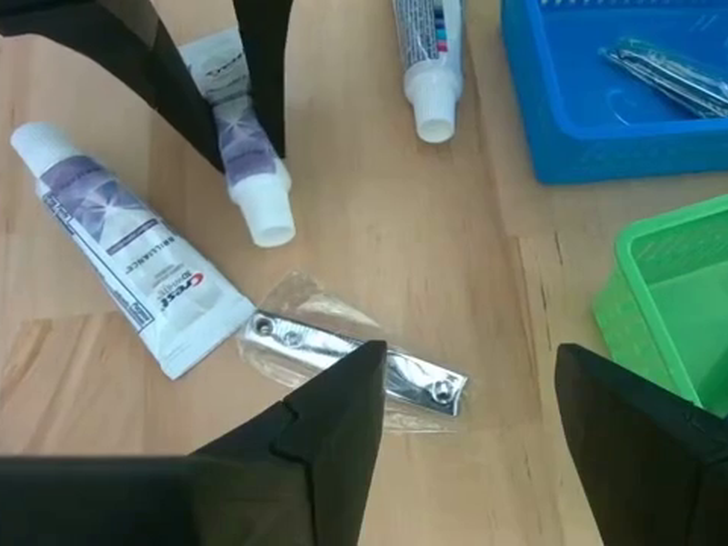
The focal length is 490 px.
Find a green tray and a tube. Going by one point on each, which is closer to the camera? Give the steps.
Green tray: pixel (713, 257), depth ~ 19.2 cm
Tube: pixel (181, 302), depth ~ 17.2 cm
Compare the depths: 17.2 < 19.2
Closer: tube
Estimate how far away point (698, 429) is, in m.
0.067
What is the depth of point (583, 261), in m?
0.201
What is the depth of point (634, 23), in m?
0.236
